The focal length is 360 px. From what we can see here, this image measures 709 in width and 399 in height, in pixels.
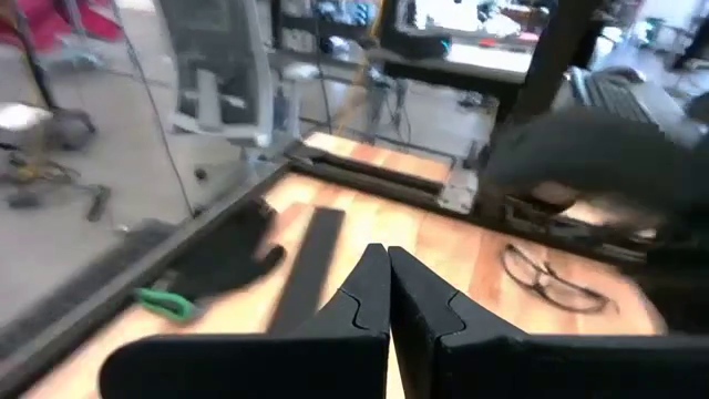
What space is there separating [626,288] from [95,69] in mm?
4498

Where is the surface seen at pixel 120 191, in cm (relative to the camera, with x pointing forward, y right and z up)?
(200.5, -133.5, 6.7)

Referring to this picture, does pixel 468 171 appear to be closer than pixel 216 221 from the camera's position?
No

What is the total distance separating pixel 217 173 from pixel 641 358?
232.6cm

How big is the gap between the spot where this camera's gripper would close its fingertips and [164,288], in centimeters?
40.1

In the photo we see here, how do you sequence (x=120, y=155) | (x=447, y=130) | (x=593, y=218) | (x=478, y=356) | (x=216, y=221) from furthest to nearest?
(x=447, y=130)
(x=120, y=155)
(x=593, y=218)
(x=216, y=221)
(x=478, y=356)

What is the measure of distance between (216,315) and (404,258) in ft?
1.247

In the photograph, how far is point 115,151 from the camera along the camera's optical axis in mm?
2346

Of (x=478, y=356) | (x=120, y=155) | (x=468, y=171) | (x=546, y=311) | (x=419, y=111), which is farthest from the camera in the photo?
(x=419, y=111)

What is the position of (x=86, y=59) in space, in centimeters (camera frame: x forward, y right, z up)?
(335.8, -255.7, 136.0)

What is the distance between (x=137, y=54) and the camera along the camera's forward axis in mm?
3758

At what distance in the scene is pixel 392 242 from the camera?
0.537 m

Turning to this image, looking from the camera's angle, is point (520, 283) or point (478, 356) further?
point (520, 283)

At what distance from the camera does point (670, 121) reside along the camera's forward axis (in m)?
0.746

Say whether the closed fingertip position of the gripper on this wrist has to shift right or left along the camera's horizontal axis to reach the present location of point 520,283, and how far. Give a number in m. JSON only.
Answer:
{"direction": "right", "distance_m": 0.209}

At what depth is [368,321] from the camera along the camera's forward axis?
0.203 feet

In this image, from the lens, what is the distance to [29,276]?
148.4cm

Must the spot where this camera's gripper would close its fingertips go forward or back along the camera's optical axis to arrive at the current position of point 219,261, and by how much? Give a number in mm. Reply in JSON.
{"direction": "forward", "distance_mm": 352}

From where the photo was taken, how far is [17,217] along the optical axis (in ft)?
5.798

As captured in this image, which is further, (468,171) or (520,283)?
(468,171)

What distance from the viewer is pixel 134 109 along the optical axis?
9.488ft

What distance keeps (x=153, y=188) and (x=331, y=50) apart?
1.871m

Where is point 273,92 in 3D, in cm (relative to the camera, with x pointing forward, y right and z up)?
(159.5, -37.4, 49.2)

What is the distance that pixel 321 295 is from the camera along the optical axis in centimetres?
44.4

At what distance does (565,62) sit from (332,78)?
2.807m

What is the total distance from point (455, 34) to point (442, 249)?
2.374ft

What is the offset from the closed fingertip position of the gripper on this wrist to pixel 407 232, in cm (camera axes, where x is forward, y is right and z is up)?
(45.0, 6.8, -2.6)
